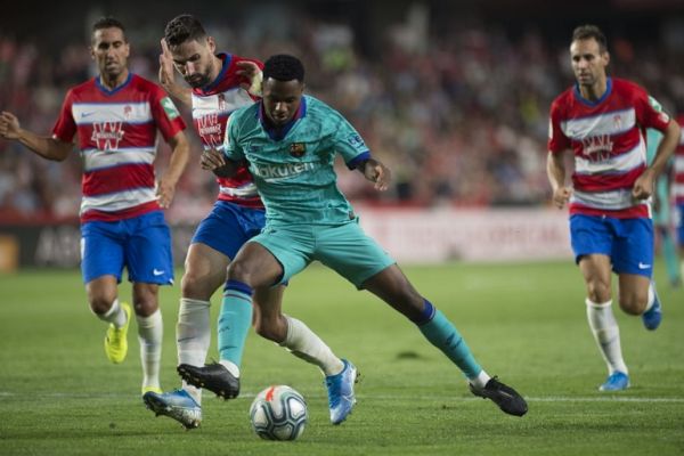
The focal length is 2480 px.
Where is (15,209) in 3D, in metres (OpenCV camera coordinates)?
(-6.67, -0.38, 50.62)

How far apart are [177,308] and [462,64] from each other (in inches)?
1204

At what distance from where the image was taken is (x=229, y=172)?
590 inches

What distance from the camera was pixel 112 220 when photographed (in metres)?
17.0

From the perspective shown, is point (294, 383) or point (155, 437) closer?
point (155, 437)

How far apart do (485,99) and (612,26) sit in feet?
34.8

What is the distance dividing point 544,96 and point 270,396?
5050 cm

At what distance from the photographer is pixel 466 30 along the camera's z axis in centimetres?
6931

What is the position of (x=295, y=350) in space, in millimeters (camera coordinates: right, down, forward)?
(-296, 785, 15883)

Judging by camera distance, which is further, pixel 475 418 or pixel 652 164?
pixel 652 164

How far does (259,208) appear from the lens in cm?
1614

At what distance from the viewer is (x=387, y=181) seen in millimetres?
14078

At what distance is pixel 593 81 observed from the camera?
18719 millimetres

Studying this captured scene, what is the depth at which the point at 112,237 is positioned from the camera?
17.0 metres

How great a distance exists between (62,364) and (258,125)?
837 cm

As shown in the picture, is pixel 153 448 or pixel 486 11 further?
pixel 486 11

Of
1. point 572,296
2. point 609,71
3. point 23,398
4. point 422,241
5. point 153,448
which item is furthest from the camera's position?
point 609,71

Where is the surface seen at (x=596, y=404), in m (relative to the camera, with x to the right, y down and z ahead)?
(1.71, 1.18, 16.67)

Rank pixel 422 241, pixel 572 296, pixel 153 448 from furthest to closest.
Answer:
pixel 422 241
pixel 572 296
pixel 153 448

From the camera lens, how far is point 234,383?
13508 mm

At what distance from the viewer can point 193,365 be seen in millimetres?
13836

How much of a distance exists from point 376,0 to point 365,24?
0.98 m

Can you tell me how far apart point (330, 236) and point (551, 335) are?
39.6 ft
